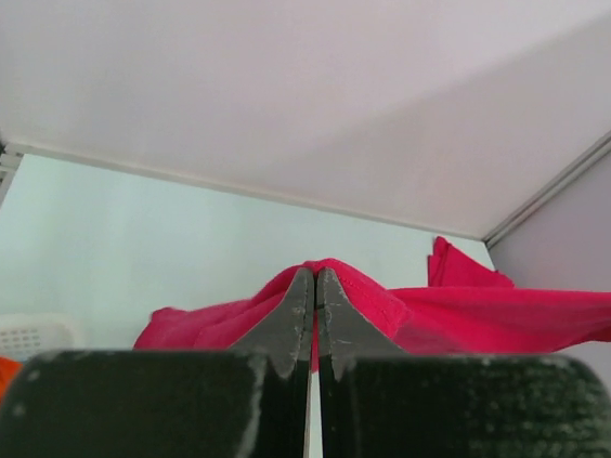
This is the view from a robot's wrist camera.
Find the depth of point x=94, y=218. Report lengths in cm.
Approximately 75.4 cm.

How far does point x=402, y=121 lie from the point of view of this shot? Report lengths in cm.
It's roughly 82.6 cm from the lens.

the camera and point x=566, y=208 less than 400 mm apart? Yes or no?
no

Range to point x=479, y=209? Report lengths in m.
About 1.082 m from the camera.

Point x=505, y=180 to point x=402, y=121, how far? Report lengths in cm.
It's about 35.0 cm.

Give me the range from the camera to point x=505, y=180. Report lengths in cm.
Around 99.7 cm.

